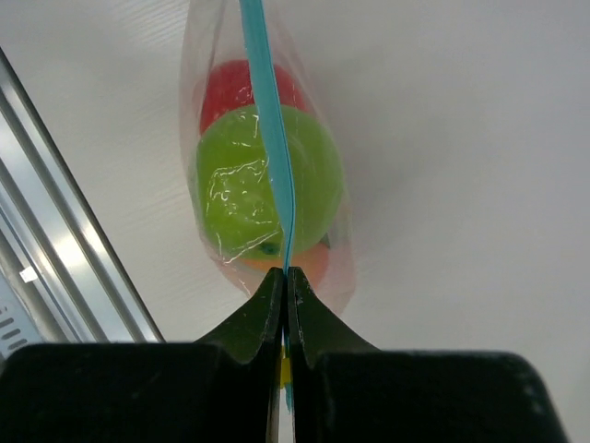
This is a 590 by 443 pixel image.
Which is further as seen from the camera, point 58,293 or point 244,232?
point 58,293

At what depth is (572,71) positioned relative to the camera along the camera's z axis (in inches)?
11.69

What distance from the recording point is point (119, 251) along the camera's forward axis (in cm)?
30.5

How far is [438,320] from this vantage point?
32.3 cm

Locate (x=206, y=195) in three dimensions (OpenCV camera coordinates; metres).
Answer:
(-0.042, -0.014, 0.169)

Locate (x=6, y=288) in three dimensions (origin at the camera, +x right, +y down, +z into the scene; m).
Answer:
(-0.245, 0.054, 0.304)

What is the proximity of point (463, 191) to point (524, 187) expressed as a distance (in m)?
0.054

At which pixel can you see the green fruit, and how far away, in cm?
(263, 185), 16.4 cm

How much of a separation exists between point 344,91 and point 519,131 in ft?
0.501

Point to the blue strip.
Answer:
(267,120)

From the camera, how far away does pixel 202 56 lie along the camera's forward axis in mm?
286

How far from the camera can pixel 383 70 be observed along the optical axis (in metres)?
0.292

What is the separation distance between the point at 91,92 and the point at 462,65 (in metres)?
0.302

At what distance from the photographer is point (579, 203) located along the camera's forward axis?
31.3cm

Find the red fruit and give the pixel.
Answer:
(235, 88)

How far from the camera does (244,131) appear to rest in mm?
169

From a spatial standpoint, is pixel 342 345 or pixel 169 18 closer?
pixel 342 345

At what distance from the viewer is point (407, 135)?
30.0cm

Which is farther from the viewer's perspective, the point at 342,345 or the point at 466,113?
the point at 466,113

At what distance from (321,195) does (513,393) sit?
144 millimetres
